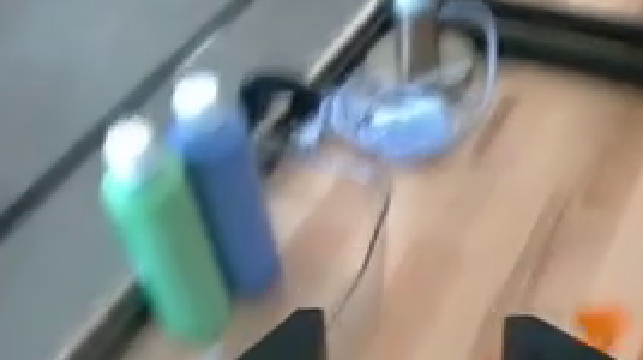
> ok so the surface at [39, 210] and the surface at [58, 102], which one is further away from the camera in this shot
the surface at [58, 102]
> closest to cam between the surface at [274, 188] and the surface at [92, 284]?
the surface at [274, 188]
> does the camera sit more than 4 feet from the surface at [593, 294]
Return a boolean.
false
